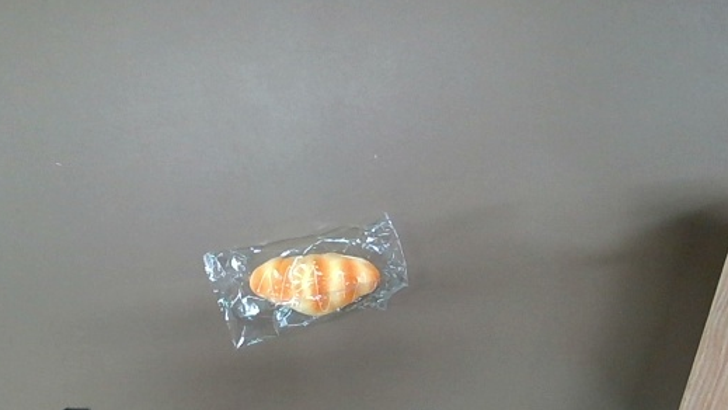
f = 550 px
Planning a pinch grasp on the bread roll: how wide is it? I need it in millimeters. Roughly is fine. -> 64 mm.
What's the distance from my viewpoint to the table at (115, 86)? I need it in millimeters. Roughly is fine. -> 559 mm.
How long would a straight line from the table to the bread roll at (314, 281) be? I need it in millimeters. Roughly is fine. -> 286 mm.
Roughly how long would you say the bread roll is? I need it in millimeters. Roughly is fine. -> 130 mm.
